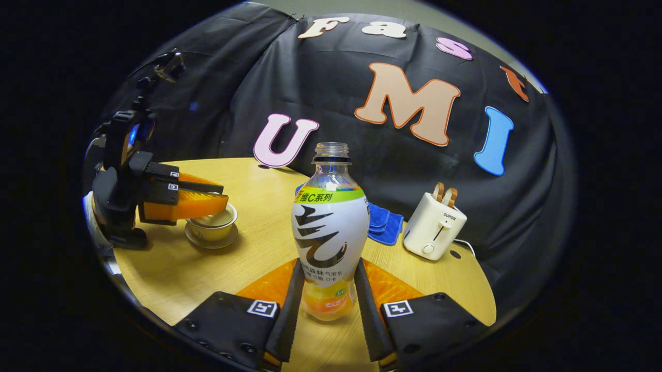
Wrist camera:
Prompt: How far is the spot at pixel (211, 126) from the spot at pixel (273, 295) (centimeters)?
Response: 103.2 cm

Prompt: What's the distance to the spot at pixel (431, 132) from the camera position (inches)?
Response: 19.5 in

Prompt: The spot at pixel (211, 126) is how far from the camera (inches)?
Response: 27.6 in

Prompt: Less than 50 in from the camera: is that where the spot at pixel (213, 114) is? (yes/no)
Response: yes

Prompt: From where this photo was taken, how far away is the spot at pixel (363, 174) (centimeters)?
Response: 66.2 cm

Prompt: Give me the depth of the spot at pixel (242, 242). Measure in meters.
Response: 0.233 m

